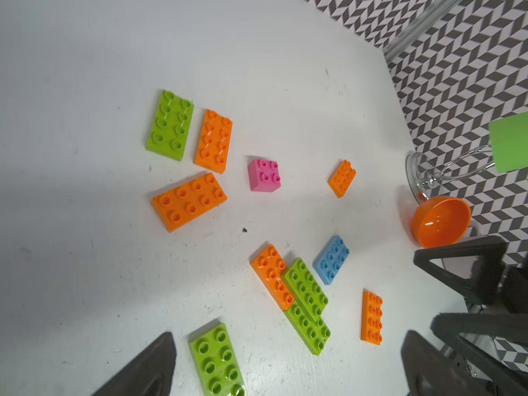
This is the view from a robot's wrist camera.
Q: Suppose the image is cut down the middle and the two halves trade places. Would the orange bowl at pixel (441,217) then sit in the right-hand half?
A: no
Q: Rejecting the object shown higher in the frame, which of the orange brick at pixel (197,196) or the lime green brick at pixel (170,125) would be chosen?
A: the orange brick
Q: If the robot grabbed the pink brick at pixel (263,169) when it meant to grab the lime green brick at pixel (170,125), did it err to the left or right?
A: right
